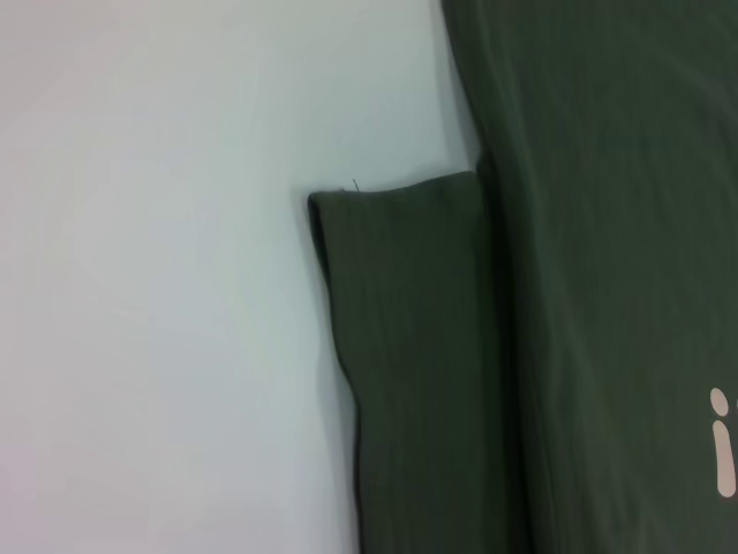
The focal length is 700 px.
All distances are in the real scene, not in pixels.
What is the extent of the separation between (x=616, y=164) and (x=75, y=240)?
264mm

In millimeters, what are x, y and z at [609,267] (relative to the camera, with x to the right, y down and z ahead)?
(113, -6, 322)

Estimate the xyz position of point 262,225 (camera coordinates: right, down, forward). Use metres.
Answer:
(-0.033, -0.018, 0.233)

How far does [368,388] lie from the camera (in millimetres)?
232

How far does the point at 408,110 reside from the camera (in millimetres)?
290

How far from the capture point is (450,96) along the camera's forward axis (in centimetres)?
30.7

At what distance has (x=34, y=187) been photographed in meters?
0.20

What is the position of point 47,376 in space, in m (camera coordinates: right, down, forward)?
(-0.081, 0.025, 0.183)

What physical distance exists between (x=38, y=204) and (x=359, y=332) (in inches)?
4.14

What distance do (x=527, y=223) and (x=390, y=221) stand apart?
0.191ft

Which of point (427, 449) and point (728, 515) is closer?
point (427, 449)

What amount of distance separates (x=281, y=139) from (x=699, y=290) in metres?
0.23

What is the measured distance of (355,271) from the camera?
0.24 m

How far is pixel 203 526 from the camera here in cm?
19.1

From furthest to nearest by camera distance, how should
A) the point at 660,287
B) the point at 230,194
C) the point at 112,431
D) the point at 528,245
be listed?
the point at 660,287, the point at 528,245, the point at 230,194, the point at 112,431

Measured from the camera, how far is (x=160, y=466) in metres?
0.19

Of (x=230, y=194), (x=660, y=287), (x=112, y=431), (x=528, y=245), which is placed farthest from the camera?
(x=660, y=287)

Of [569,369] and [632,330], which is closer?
[569,369]

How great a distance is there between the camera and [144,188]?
8.47 inches

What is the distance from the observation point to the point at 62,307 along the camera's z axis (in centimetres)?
19.1

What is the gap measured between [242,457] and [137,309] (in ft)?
0.17

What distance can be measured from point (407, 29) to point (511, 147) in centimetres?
6.9

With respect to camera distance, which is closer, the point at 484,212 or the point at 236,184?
the point at 236,184
